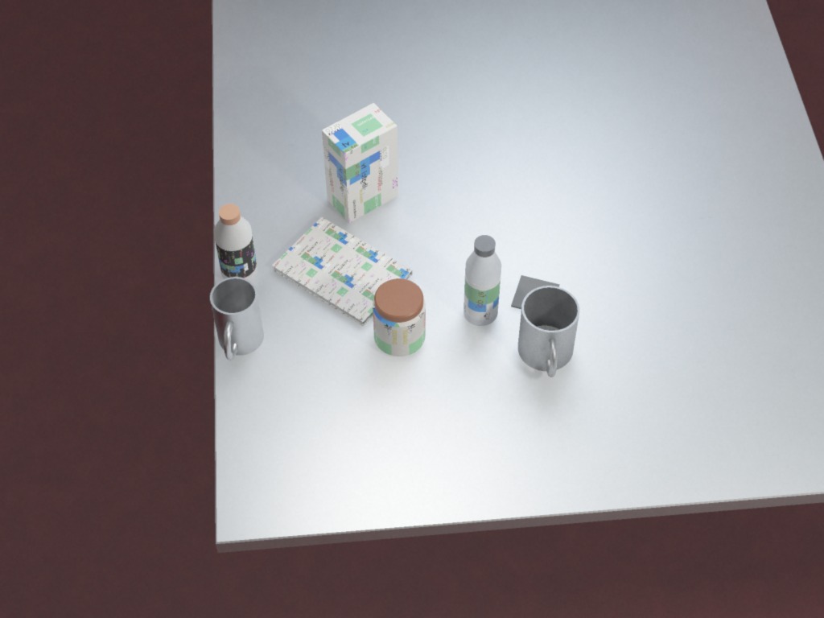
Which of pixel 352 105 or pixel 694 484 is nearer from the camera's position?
pixel 694 484

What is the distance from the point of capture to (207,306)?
3209mm

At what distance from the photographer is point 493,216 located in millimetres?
2152

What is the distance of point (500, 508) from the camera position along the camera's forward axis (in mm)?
1849

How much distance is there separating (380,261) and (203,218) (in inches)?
53.99

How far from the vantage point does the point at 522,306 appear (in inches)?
75.88

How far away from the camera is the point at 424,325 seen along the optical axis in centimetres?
197.3

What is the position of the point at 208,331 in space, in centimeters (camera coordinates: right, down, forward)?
(-46.8, 5.1, 316.7)

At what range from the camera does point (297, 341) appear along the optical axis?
79.22 inches

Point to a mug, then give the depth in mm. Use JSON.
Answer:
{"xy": [241, 325], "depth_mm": 1940}

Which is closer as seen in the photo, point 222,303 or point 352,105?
point 222,303

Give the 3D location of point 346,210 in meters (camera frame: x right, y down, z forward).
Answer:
(-0.101, -0.152, 2.125)

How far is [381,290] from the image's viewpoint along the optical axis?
1943 mm

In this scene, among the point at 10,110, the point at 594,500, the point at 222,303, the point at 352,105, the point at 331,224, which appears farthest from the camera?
the point at 10,110

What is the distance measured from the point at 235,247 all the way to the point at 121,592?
42.46 inches

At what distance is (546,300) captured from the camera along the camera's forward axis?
1.97 m

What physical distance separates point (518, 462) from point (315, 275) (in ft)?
1.41

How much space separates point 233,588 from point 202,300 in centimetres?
74.0
